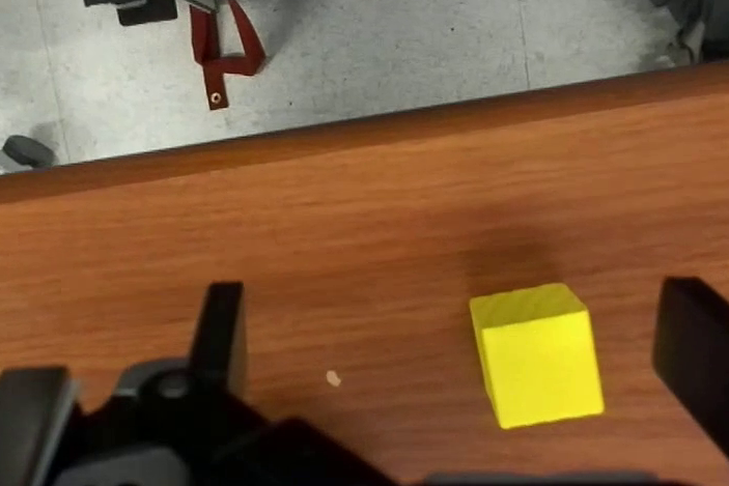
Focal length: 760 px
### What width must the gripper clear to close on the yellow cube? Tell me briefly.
I'd put it at 3.1 centimetres.

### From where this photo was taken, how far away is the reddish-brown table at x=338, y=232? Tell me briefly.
I'd say 23.7 centimetres.

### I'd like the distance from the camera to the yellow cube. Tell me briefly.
It's 21.0 centimetres away.

